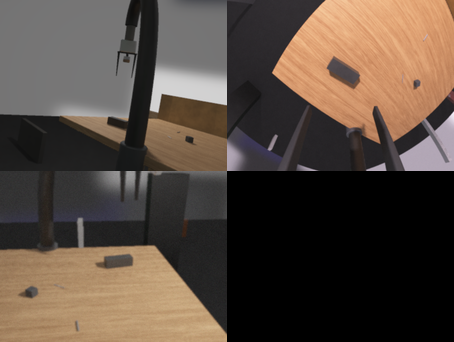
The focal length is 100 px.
checking depth order, point [402, 114] or the block seen at [343, 70] nearer the camera?
Answer: The closer one is the block seen at [343, 70].
Along the viewing direction, how far away is point [402, 121] (centimetres)?
Answer: It's about 51.7 centimeters away.
Can you measure point [440, 62] to point [283, 136] (centimetres)?
Answer: About 306.9 centimeters.
What's the range from the camera to point [440, 62] (centimetres)?
Answer: Approximately 34.1 centimeters.
Need to know the nearer one: point [283, 136] or point [343, 47].
Answer: Point [343, 47] is closer.
Determine the distance from point [402, 121] to the block seen at [343, 70]. Use centimetres.
Answer: The distance is about 49.5 centimeters.
i need the depth for point [359, 165]
Use centimetres.
Answer: I'd say 32.3 centimeters.
Give the 3D distance separating point [359, 165] and point [402, 114]. Use centimetres.
Answer: 35.5 centimeters
